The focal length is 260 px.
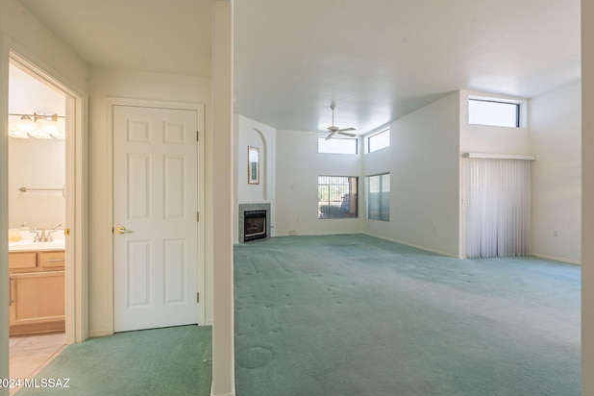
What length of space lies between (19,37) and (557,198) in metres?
8.03

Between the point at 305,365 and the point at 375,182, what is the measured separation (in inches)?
294

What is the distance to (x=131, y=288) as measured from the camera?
2561mm

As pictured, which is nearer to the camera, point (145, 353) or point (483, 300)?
point (145, 353)

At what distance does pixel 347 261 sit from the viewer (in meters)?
5.19

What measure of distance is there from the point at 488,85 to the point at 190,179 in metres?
5.79

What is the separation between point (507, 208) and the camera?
18.6 ft

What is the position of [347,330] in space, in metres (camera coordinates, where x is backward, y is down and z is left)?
(-2.56, 1.29, -0.49)

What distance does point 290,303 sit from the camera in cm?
317

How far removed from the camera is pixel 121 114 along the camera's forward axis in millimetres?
2547

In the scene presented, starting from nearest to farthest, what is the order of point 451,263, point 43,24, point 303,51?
point 43,24, point 303,51, point 451,263

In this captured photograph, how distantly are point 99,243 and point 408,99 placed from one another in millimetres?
6123

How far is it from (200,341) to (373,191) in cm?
757

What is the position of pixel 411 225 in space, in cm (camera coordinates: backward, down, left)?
(-683, 71, -299)

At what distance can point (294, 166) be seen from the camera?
867 centimetres

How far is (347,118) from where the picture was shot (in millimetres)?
7338

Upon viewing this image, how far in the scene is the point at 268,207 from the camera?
8044mm

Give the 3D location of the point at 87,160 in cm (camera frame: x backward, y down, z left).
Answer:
(-245, -35, 199)

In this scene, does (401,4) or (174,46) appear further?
(401,4)

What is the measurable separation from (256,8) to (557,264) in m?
6.72

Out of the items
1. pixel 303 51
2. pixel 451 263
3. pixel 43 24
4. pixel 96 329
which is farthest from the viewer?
pixel 451 263

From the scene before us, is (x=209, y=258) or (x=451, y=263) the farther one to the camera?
(x=451, y=263)

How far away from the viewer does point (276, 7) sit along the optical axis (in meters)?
2.96
